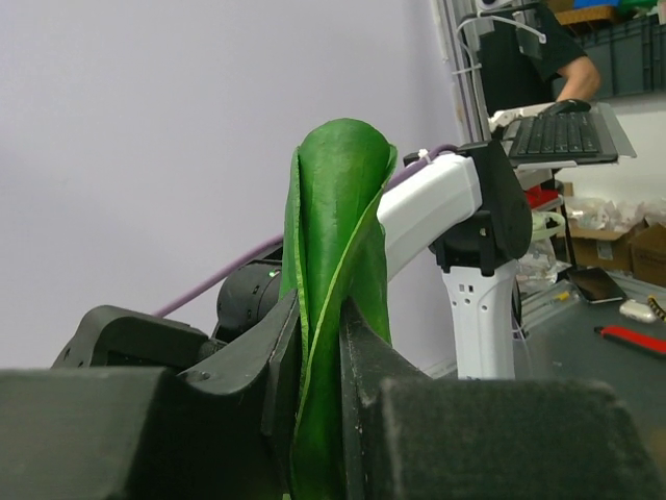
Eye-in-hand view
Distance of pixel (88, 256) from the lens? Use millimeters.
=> 568
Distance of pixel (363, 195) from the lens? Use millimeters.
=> 134
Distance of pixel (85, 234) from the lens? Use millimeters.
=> 560
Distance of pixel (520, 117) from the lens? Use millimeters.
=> 872
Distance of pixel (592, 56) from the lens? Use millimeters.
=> 2189
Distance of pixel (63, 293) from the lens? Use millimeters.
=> 569
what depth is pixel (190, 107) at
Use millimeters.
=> 566
